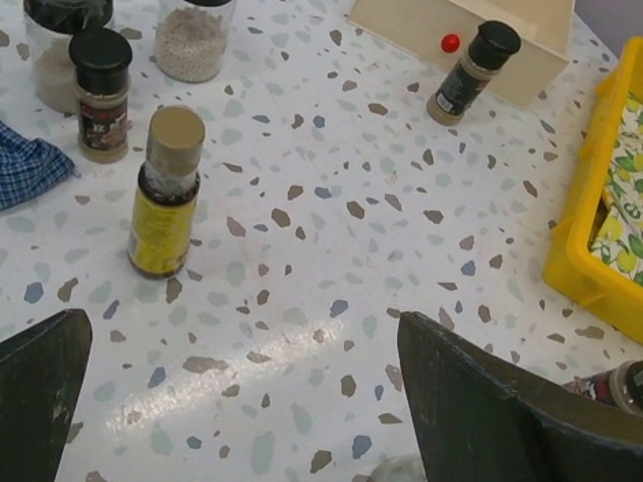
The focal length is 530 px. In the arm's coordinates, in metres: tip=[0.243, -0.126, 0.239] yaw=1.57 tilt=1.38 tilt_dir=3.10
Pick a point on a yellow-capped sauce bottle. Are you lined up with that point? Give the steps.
Yellow-capped sauce bottle: pixel (168, 190)
Spot straight below the gripper: (175, 449)
Offset right in the image ~ -0.023 m
Offset up in the image ~ 0.119 m
Image right, in the arm's axes = (cos(yaw), sin(yaw)) = (cos(1.57), sin(1.57)) = (0.001, 1.000)
Image up, in the arm's axes = (-sin(yaw), cos(yaw)) = (-1.000, 0.001)
Move = offset right * image right + offset up * image up = -0.023 * (0.001, 1.000) + 0.119 * (-1.000, 0.001) = (-0.119, -0.023) m
New position = tip + move = (0.243, -0.126) + (-0.119, -0.023) = (0.124, -0.149) m
Distance to move = sqrt((-0.119)**2 + (-0.023)**2) = 0.121 m
Lined up (within 0.02 m)? 0.121 >= 0.02, so no
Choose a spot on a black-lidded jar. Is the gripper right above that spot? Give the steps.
Black-lidded jar: pixel (101, 53)
Spot straight below the gripper: (175, 449)
Offset right in the image ~ -0.077 m
Offset up in the image ~ 0.224 m
Image right, in the arm's axes = (cos(yaw), sin(yaw)) = (cos(1.57), sin(1.57)) = (0.001, 1.000)
Image up, in the arm's axes = (-sin(yaw), cos(yaw)) = (-1.000, 0.001)
Move = offset right * image right + offset up * image up = -0.077 * (0.001, 1.000) + 0.224 * (-1.000, 0.001) = (-0.224, -0.077) m
New position = tip + move = (0.243, -0.126) + (-0.224, -0.077) = (0.019, -0.203) m
Distance to move = sqrt((-0.224)**2 + (-0.077)**2) = 0.237 m
Lined up (within 0.02 m)? 0.237 >= 0.02, so no
